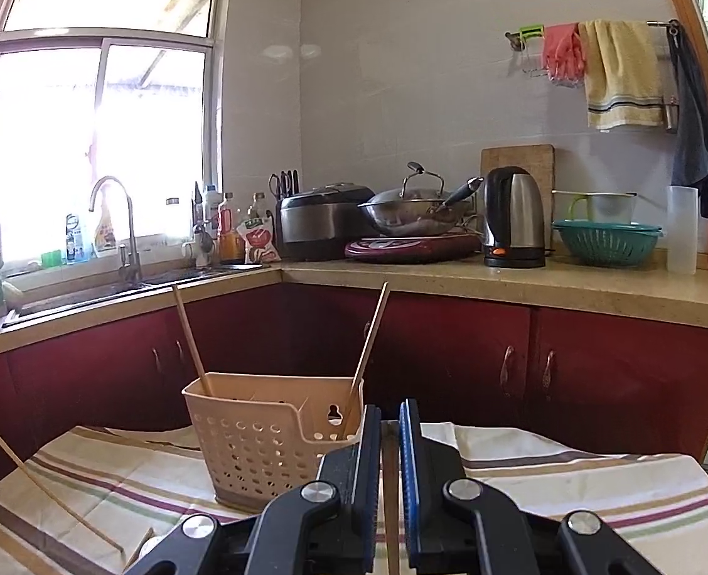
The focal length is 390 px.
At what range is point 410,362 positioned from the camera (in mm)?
839

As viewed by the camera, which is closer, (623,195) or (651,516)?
(651,516)

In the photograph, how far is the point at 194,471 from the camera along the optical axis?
450mm

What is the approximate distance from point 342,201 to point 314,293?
340mm

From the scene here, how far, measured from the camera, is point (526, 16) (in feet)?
3.26

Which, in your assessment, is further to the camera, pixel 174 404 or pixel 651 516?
pixel 174 404

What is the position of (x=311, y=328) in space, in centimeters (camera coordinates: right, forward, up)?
(-11.9, 107.0, -11.4)

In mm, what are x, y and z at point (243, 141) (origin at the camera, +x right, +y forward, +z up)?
(-512, 1633, 674)

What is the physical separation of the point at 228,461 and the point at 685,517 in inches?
20.21

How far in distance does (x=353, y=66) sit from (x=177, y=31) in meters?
0.90

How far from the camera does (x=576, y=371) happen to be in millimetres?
588

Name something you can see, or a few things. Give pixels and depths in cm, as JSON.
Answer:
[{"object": "kettle", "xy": [513, 218], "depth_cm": 78.9}, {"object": "wok", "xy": [413, 211], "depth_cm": 102.7}]

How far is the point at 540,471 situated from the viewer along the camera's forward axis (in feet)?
1.30

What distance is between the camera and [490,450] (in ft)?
1.58

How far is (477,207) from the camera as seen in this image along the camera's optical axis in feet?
3.99

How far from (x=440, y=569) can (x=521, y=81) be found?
137.1 cm

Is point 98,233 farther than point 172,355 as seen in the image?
Yes

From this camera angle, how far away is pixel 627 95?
2.474 feet
